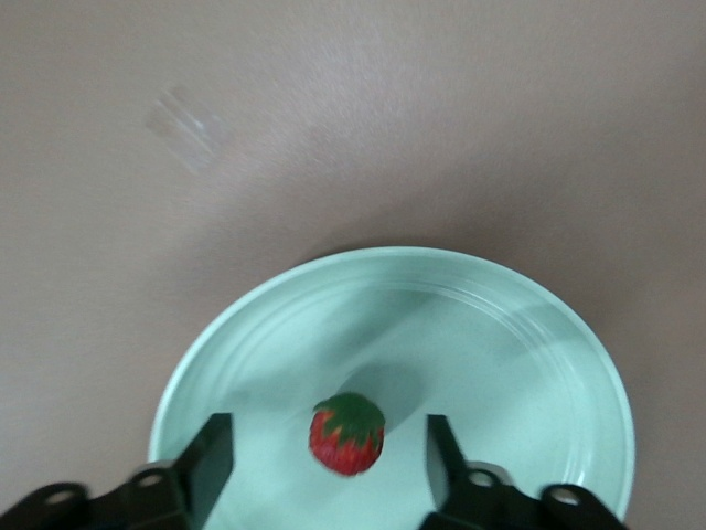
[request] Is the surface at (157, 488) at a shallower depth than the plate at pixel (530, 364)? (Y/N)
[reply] Y
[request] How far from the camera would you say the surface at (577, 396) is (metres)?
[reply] Roughly 0.180 m from the viewpoint.
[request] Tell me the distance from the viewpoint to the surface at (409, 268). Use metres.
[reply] Roughly 0.168 m from the viewpoint.
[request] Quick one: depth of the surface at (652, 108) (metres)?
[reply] 0.174 m or so.
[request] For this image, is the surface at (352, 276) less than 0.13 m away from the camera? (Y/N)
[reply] N
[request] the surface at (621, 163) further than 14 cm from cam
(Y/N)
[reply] Y
